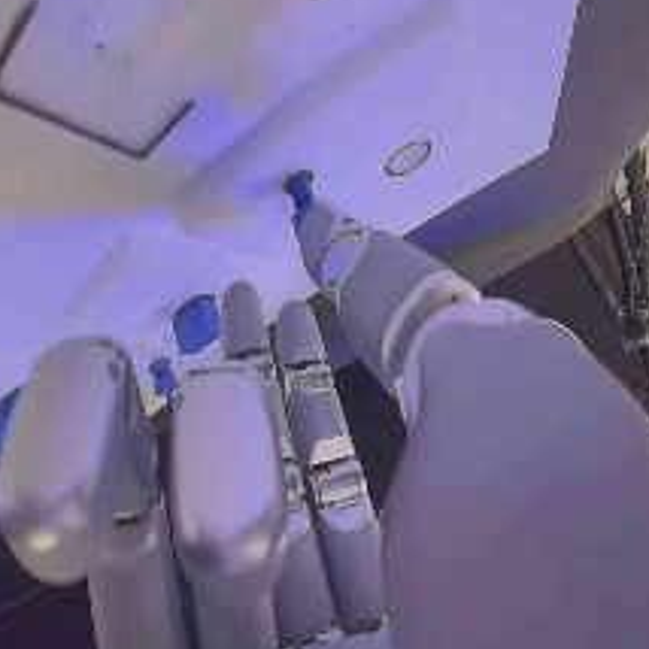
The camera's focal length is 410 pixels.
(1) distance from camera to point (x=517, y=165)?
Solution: 241 millimeters.
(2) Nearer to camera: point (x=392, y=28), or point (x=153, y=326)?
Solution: Point (x=392, y=28).
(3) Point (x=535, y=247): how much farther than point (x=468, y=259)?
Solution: 123 millimeters.
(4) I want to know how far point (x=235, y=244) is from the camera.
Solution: 178 millimeters.
